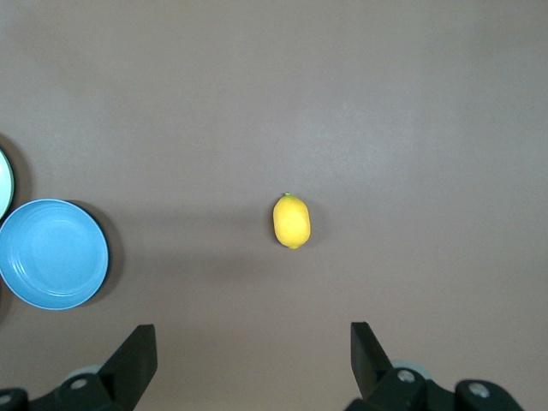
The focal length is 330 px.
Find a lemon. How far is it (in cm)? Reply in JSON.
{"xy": [292, 218], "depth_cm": 53.4}
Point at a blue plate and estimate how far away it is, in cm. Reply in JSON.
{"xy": [54, 252], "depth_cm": 59.3}
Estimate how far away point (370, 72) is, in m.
0.553
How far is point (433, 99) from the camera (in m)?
0.554
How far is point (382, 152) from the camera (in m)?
0.565
